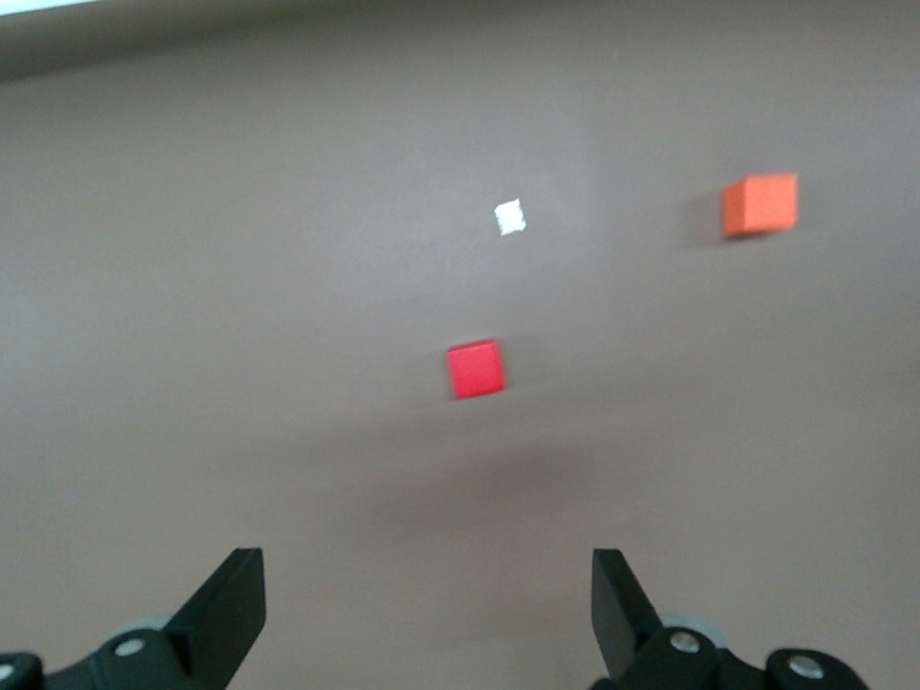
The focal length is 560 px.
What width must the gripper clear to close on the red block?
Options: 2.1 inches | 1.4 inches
2.1 inches
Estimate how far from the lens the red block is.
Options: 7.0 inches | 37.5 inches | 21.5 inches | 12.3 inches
21.5 inches
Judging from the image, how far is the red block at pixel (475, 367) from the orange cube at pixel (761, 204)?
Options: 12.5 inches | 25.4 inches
12.5 inches
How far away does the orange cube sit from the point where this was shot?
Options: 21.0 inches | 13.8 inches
21.0 inches
